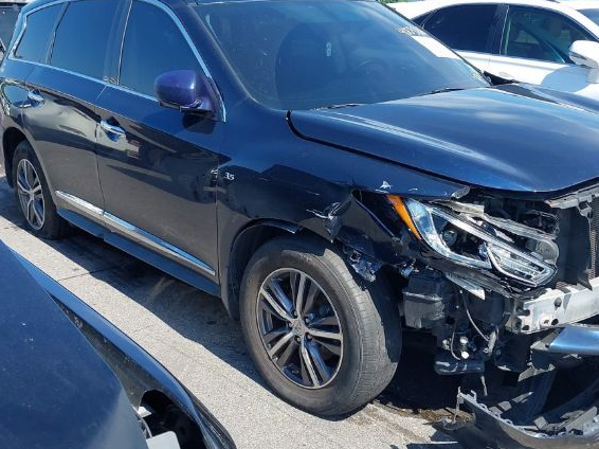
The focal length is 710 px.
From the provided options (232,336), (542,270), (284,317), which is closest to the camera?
(542,270)

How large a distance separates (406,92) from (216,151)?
3.46 ft

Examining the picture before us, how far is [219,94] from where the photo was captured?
3.49 m

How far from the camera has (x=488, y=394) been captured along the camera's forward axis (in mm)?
2806

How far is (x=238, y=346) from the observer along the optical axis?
3.90 m

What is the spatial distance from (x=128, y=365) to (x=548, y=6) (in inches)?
242

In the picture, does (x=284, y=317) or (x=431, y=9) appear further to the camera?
(x=431, y=9)

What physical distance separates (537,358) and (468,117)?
1137mm

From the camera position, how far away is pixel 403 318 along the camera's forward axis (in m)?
3.01

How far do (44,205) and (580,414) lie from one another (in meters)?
4.21

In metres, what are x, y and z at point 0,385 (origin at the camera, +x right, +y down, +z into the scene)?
(-0.54, 0.29, 1.28)

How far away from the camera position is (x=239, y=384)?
352 cm

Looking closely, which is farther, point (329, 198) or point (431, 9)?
point (431, 9)

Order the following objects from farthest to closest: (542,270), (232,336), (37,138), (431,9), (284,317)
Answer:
(431,9), (37,138), (232,336), (284,317), (542,270)

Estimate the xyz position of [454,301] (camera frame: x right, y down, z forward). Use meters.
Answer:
(0.58, 0.29, 2.62)

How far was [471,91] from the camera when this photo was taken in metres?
3.77

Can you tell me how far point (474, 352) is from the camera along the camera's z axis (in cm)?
266

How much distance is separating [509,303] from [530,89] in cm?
195

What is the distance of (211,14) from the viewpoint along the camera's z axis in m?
3.80

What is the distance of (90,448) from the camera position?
1.22 metres

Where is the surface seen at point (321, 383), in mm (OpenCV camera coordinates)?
(97, 711, 3144)

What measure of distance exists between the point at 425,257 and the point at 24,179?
406 centimetres

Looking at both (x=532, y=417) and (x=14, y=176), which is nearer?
(x=532, y=417)
